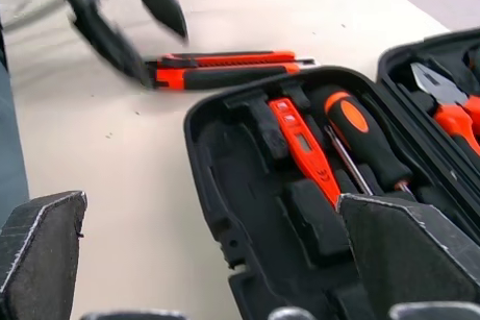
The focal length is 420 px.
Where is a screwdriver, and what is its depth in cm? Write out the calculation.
Pixel: (351, 119)
Endpoints: (352, 151), (380, 129)
Apparent size = √((380 − 352)² + (151 − 129)²) = 36 px
Physical size ≈ 2.4 cm
Distance from the camera = focal length × physical size ÷ apparent size = 420 × 2.4 ÷ 36 = 28.0 cm
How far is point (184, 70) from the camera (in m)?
0.343
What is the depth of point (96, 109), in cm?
34.7
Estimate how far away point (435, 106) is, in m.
0.279
